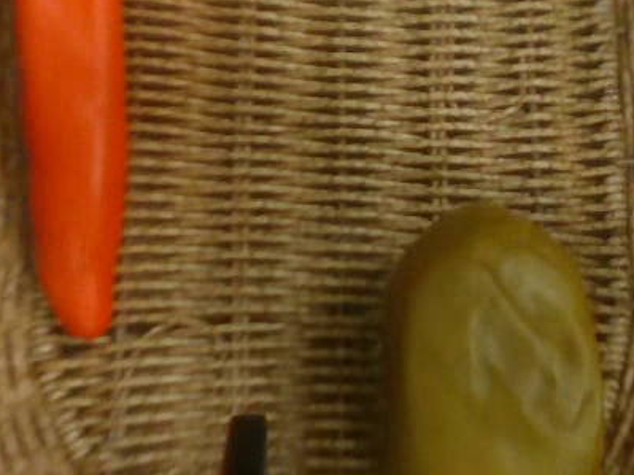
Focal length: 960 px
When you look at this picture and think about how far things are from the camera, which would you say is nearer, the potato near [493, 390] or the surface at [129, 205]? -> Going with the potato near [493, 390].
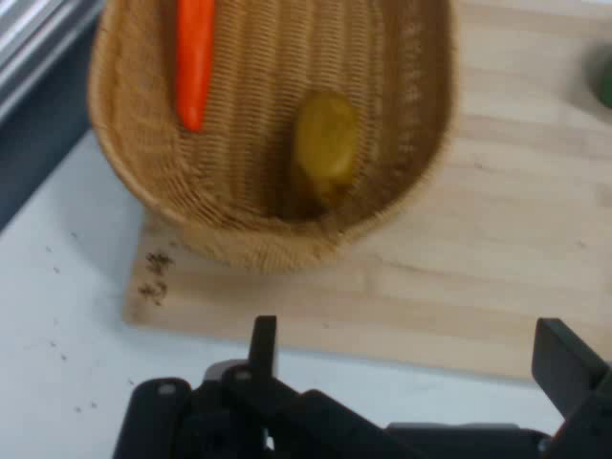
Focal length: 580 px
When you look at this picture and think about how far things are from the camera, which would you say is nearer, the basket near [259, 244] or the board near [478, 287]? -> Going with the basket.
